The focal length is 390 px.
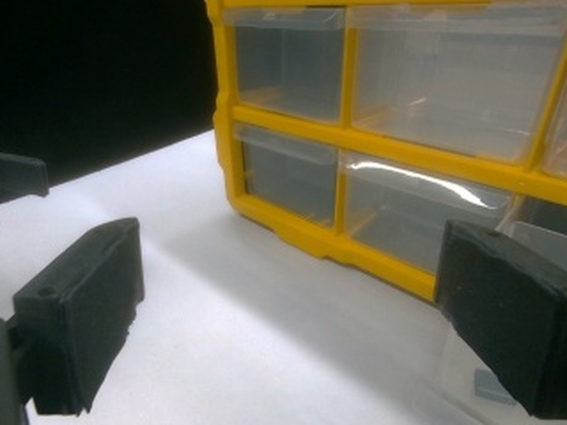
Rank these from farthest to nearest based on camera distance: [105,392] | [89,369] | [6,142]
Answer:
[6,142], [105,392], [89,369]

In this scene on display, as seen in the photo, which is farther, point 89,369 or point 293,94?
point 293,94

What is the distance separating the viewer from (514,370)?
0.252ft

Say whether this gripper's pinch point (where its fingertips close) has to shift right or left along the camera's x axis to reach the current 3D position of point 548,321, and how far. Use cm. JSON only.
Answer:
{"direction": "right", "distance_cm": 4.5}

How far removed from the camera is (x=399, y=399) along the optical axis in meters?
0.235

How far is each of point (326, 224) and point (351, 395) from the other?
15.1 centimetres

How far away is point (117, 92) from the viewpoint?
53.1 centimetres

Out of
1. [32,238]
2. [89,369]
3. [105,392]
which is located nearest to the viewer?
[89,369]

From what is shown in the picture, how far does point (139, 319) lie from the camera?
0.289m

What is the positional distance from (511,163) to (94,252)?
23.0 centimetres

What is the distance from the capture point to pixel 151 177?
1.650ft

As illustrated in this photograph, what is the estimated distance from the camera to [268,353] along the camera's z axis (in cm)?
26.4

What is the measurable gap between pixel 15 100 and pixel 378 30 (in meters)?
0.433

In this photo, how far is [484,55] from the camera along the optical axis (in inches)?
8.64

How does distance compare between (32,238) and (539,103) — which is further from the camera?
(32,238)

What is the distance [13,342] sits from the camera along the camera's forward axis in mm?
60

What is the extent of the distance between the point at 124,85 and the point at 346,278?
0.421 meters

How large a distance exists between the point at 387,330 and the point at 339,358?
0.044 m

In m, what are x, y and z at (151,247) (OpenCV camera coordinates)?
(-0.130, 0.034, 0.371)

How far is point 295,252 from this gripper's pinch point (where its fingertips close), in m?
0.250

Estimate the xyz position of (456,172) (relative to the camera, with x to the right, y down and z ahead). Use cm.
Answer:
(10.5, -2.4, 24.4)

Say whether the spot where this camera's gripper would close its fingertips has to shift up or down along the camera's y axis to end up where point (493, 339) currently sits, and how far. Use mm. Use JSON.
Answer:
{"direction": "down", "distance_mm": 20}

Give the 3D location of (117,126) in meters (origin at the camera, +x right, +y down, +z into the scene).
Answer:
(-0.243, -0.126, 0.547)

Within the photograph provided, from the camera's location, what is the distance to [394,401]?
0.767 feet

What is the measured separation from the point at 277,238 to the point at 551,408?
12.32 inches

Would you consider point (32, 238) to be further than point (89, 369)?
Yes

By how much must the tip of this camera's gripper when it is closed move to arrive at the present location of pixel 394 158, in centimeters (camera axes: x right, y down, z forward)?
(7.5, -4.3, 15.5)
